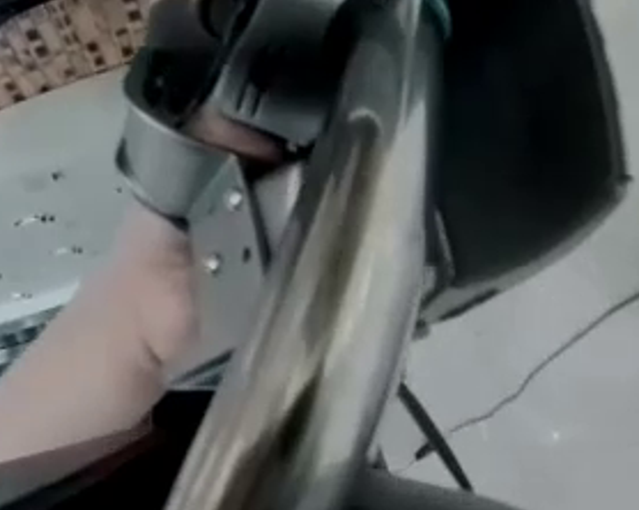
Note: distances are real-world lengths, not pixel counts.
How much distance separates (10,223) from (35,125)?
0.39 metres

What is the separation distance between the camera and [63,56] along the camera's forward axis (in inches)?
34.31

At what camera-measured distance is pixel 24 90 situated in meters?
0.87

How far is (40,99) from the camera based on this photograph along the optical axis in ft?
2.97

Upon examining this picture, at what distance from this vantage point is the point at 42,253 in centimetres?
113.8

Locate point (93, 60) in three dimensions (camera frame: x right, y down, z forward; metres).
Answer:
(-0.750, -0.720, 0.955)

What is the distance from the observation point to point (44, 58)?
32.80 inches

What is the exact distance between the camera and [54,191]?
92.0 centimetres

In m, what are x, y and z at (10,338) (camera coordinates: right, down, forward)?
(-1.625, 0.477, 1.335)

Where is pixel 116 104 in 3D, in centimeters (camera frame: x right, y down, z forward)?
(-63.4, -51.4, 94.8)

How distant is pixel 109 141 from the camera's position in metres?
0.89

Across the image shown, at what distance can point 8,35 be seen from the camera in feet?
2.26

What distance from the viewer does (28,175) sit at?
0.81 m

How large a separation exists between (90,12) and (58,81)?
0.30 metres
